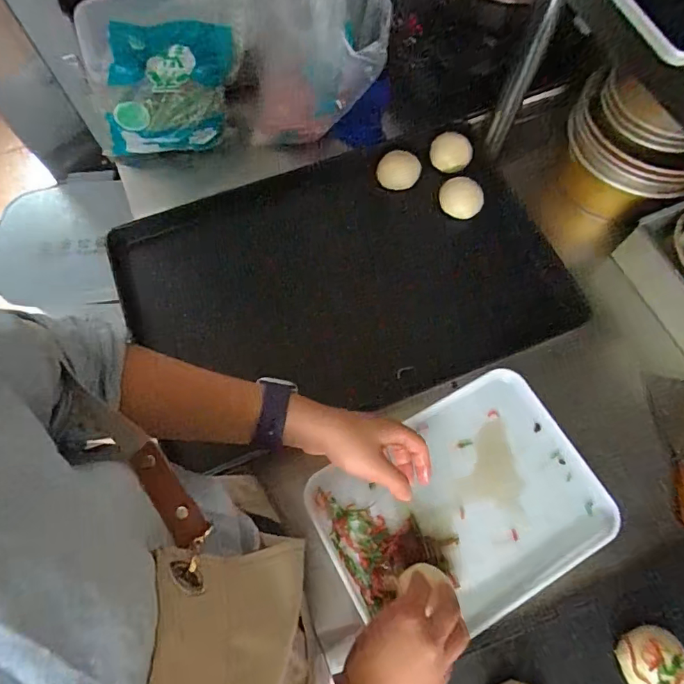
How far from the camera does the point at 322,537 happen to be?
0.560m

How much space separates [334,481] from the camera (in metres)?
0.573

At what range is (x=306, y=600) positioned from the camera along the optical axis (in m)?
0.545

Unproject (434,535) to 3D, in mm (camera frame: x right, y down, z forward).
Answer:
(109, 229, 563)

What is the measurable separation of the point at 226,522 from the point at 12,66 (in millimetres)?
1134

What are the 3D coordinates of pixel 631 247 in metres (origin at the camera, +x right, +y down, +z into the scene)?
(0.425, -0.138, 0.700)

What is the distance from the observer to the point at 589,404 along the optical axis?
731 millimetres

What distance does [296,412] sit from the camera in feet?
1.377

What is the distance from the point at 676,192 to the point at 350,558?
65.3cm

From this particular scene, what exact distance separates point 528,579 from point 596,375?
335 mm

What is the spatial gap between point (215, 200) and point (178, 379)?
39.5cm

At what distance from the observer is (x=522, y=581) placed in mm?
555

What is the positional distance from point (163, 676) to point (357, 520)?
0.392 metres

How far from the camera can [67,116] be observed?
1.066 metres

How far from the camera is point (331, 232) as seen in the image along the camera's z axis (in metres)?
0.776

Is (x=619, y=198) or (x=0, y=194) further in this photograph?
(x=0, y=194)

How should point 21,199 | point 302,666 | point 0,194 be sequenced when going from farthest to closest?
1. point 0,194
2. point 21,199
3. point 302,666

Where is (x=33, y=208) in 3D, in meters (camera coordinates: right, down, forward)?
(-0.735, -0.319, 1.136)

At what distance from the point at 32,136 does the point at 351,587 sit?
1.179 metres

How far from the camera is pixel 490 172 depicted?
767 millimetres

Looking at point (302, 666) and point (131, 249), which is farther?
point (131, 249)

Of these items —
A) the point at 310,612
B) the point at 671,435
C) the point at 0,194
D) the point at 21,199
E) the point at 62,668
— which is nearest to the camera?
the point at 62,668

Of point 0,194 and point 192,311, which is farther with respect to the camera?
point 0,194
